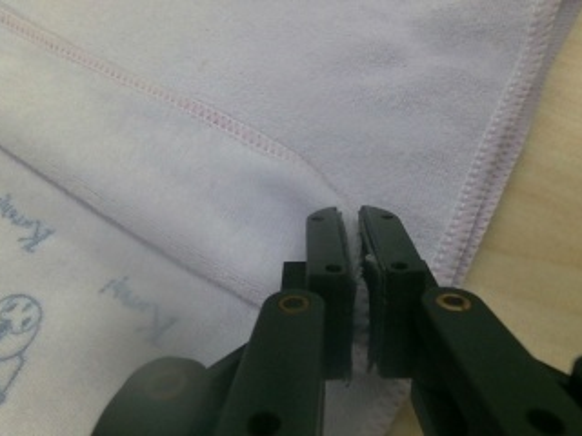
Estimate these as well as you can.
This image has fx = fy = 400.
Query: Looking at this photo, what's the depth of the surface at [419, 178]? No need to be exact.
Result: 11cm
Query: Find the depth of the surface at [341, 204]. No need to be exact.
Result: 11cm
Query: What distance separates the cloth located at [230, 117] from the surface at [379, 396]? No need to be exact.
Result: 11cm
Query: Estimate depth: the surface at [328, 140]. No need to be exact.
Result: 13cm
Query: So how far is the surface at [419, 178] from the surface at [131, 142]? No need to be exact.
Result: 10cm
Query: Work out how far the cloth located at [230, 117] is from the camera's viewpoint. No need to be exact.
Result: 15cm
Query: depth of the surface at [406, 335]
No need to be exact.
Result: 7cm
